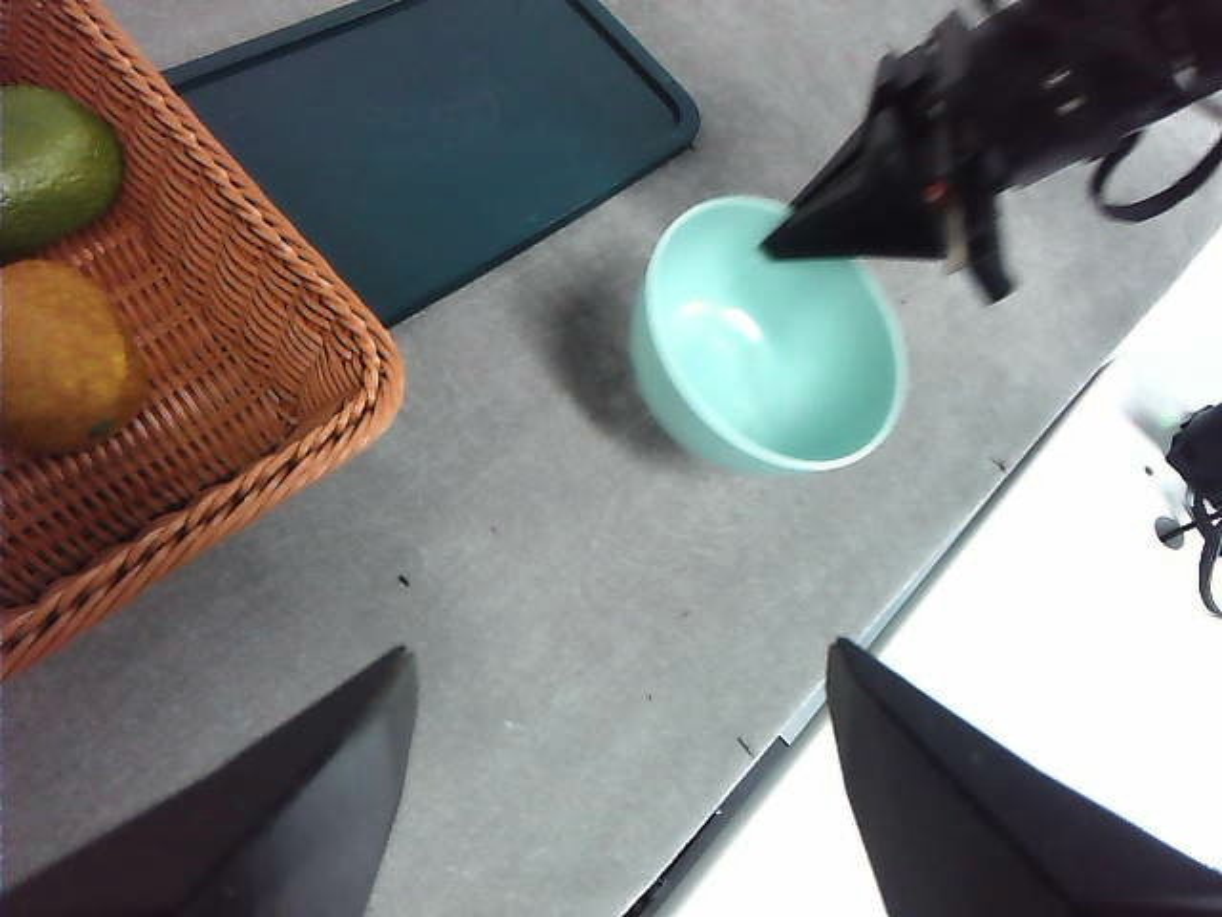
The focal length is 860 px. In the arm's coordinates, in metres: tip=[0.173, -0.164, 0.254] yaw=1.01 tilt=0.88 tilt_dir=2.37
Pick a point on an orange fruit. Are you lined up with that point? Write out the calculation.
Orange fruit: at (58, 352)
Where the gripper would land if lowered vertically: (477, 833)
Gap right in the image ~ -0.159 m
Gap up in the image ~ 0.141 m
Image right, in the arm's axes = (cos(yaw), sin(yaw)) = (cos(1.01), sin(1.01)) = (0.532, 0.847)
Image up, in the arm's axes = (-sin(yaw), cos(yaw)) = (-0.847, 0.532)
Move = gap right * image right + gap up * image up = -0.159 * (0.532, 0.847) + 0.141 * (-0.847, 0.532) = (-0.204, -0.060) m
New position = tip + move = (0.173, -0.164) + (-0.204, -0.060) = (-0.031, -0.224) m
Distance to move = sqrt((-0.204)**2 + (-0.060)**2) = 0.213 m
Lined up (within 0.02 m)? 0.213 >= 0.02, so no
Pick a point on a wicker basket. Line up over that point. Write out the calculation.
Wicker basket: at (231, 440)
Where the gripper would land if lowered vertically: (477, 833)
Gap right in the image ~ -0.111 m
Gap up in the image ~ 0.141 m
Image right, in the arm's axes = (cos(yaw), sin(yaw)) = (cos(1.01), sin(1.01)) = (0.532, 0.847)
Image up, in the arm's axes = (-sin(yaw), cos(yaw)) = (-0.847, 0.532)
Move = gap right * image right + gap up * image up = -0.111 * (0.532, 0.847) + 0.141 * (-0.847, 0.532) = (-0.178, -0.019) m
New position = tip + move = (0.173, -0.164) + (-0.178, -0.019) = (-0.005, -0.183) m
Distance to move = sqrt((-0.178)**2 + (-0.019)**2) = 0.179 m
Lined up already (within 0.02 m)? 0.179 >= 0.02, so no
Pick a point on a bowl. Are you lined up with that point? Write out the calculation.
Bowl: at (768, 335)
Where the gripper would land if lowered vertically: (477, 833)
Gap right in the image ~ 0.122 m
Gap up in the image ~ 0.227 m
Image right, in the arm's axes = (cos(yaw), sin(yaw)) = (cos(1.01), sin(1.01)) = (0.532, 0.847)
Image up, in the arm's axes = (-sin(yaw), cos(yaw)) = (-0.847, 0.532)
Move = gap right * image right + gap up * image up = 0.122 * (0.532, 0.847) + 0.227 * (-0.847, 0.532) = (-0.127, 0.224) m
New position = tip + move = (0.173, -0.164) + (-0.127, 0.224) = (0.046, 0.060) m
Distance to move = sqrt((-0.127)**2 + 0.224**2) = 0.257 m
Lined up (within 0.02 m)? 0.257 >= 0.02, so no
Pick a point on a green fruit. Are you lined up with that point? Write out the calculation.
Green fruit: at (48, 161)
Where the gripper would land if lowered vertically: (477, 833)
Gap right in the image ~ -0.181 m
Gap up in the image ~ 0.217 m
Image right, in the arm's axes = (cos(yaw), sin(yaw)) = (cos(1.01), sin(1.01)) = (0.532, 0.847)
Image up, in the arm's axes = (-sin(yaw), cos(yaw)) = (-0.847, 0.532)
Move = gap right * image right + gap up * image up = -0.181 * (0.532, 0.847) + 0.217 * (-0.847, 0.532) = (-0.280, -0.038) m
New position = tip + move = (0.173, -0.164) + (-0.280, -0.038) = (-0.107, -0.202) m
Distance to move = sqrt((-0.280)**2 + (-0.038)**2) = 0.283 m
Lined up (within 0.02 m)? 0.283 >= 0.02, so no
